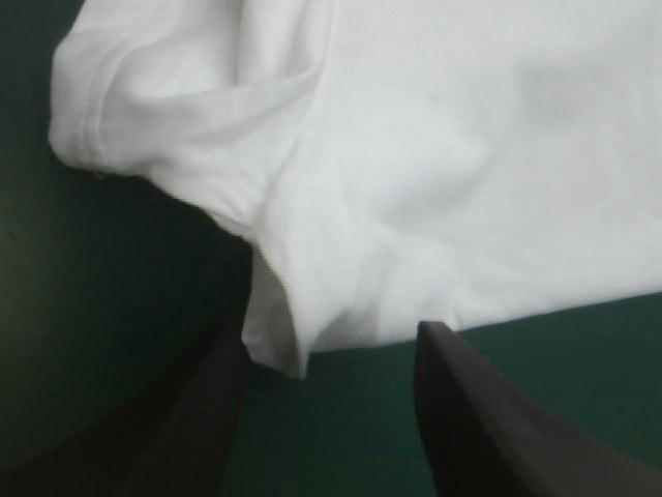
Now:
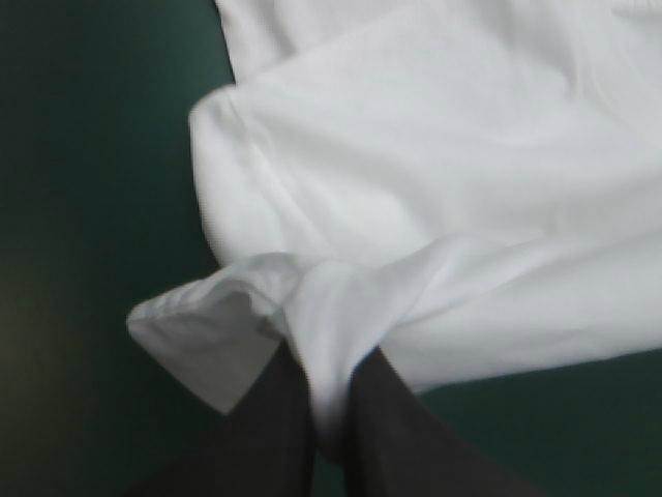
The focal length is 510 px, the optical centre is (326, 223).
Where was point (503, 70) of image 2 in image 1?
out of view
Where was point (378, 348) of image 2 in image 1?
on the gripper
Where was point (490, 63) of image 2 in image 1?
out of view
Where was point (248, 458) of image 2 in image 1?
on the gripper
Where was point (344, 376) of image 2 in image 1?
moved
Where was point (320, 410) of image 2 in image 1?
moved
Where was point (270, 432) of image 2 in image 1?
on the gripper
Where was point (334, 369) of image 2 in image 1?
moved
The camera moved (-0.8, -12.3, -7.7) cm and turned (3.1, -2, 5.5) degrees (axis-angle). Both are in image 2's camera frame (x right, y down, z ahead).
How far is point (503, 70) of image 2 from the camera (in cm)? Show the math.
In image 1: out of view, so can't triangulate
Depth ~ 23.6 cm
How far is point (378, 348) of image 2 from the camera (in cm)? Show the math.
In image 1: it moves with the camera, so can't triangulate
Depth ~ 10.0 cm
